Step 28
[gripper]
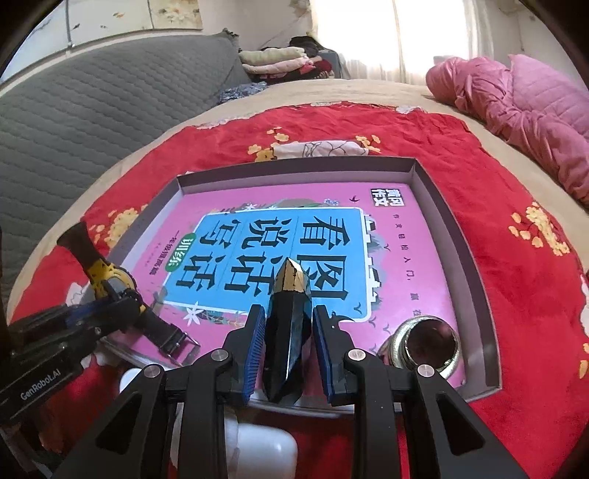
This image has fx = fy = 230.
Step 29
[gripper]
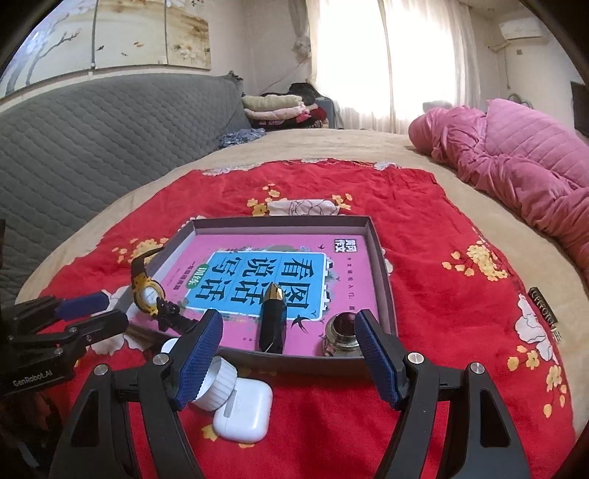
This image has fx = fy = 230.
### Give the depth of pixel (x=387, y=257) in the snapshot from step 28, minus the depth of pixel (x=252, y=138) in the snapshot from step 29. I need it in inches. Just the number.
-48.5

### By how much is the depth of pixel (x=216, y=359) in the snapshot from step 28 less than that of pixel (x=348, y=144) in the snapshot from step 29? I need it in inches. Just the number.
37.1

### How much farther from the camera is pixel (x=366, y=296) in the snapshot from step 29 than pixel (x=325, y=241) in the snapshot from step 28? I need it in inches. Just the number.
2.3

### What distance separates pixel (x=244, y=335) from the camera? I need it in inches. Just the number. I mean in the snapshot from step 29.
8.3

